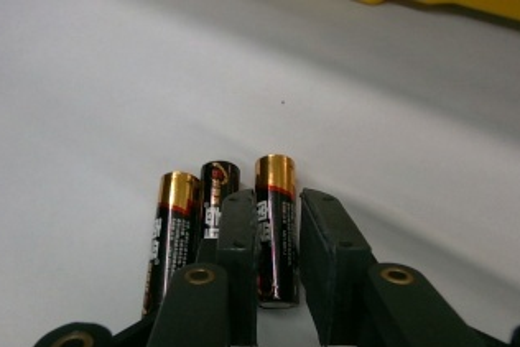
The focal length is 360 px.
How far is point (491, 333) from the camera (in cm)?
9.9
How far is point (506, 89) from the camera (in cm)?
13.4
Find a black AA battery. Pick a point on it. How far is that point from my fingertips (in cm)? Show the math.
Where the fingertips would meet: at (276, 217), depth ~ 11.2 cm
Black AA battery: at (278, 280), depth ~ 8.8 cm
Ahead = object depth - fingertip depth = 8.8 - 11.2 = -2.4 cm
Right of the fingertips ~ -0.1 cm
Down from the fingertips ~ 1.4 cm
Straight-line distance = sqrt(ahead**2 + right**2 + down**2) = sqrt((-2.4)**2 + (-0.1)**2 + 1.4**2) = 2.8 cm
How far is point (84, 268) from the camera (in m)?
0.122
